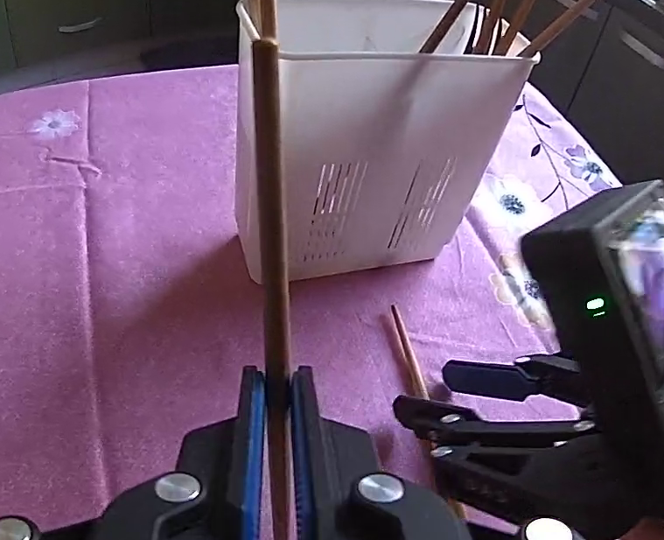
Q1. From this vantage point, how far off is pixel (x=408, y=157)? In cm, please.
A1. approx. 26.7cm

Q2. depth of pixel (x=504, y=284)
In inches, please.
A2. approx. 14.1in

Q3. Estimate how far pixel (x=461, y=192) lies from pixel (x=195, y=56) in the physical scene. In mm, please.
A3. approx. 1720mm

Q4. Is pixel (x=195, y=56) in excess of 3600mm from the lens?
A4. no

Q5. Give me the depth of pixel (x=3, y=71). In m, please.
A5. approx. 1.467m

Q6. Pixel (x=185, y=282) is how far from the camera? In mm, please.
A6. approx. 313mm

